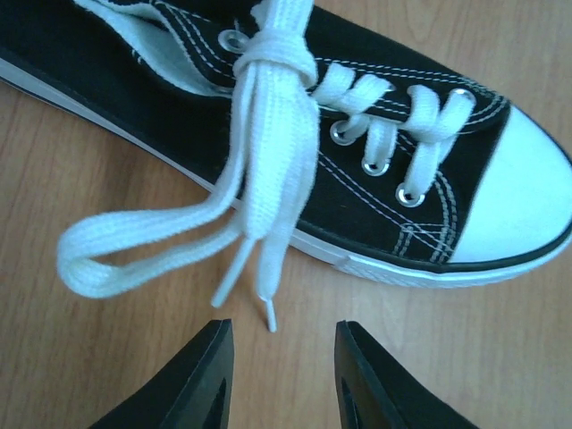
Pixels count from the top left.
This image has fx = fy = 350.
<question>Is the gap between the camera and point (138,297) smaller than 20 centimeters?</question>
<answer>Yes.</answer>
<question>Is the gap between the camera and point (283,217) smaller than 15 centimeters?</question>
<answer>Yes.</answer>
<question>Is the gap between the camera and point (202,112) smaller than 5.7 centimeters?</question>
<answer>No.</answer>
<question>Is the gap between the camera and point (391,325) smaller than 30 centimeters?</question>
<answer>Yes.</answer>
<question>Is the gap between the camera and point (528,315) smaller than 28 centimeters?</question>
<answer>Yes.</answer>
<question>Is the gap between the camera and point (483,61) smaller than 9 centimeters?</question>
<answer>No.</answer>
